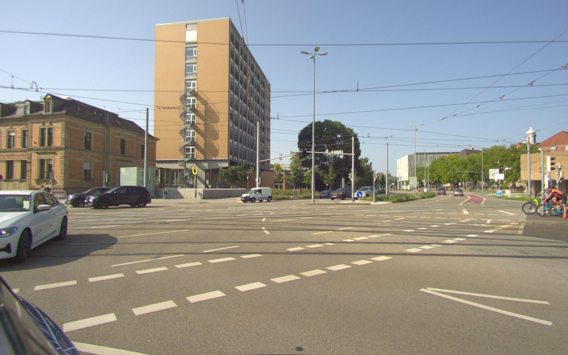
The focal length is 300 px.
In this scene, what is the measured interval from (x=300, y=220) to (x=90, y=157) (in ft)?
132

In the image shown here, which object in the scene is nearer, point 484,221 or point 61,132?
point 484,221

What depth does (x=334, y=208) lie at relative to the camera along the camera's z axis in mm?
24344

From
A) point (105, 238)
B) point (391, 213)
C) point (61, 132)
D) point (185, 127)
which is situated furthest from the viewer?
point (185, 127)

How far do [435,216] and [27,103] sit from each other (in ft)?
171

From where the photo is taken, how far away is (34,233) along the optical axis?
22.4 feet

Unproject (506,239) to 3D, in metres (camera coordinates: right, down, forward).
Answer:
(7.31, 1.96, 9.52)

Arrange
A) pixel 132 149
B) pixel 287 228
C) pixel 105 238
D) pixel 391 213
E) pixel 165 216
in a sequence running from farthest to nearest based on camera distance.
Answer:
pixel 132 149
pixel 391 213
pixel 165 216
pixel 287 228
pixel 105 238

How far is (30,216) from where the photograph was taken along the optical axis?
698 centimetres

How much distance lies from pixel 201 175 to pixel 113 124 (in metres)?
21.8

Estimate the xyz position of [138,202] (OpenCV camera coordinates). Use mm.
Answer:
(-10991, 1949, 23023)

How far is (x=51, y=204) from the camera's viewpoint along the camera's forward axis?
8.31m

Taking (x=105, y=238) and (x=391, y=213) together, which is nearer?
(x=105, y=238)

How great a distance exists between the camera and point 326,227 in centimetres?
1245

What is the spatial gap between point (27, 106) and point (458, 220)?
53.0 meters

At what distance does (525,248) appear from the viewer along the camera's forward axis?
816cm

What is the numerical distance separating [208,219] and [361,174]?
6833 cm

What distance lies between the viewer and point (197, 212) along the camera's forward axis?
1992 centimetres

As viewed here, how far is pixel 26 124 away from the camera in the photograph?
135ft

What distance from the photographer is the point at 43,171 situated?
40001 millimetres

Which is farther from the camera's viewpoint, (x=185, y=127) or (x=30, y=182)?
(x=185, y=127)

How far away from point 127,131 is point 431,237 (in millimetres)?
50320

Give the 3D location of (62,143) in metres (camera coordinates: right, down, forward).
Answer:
(-28.69, -4.23, 38.97)
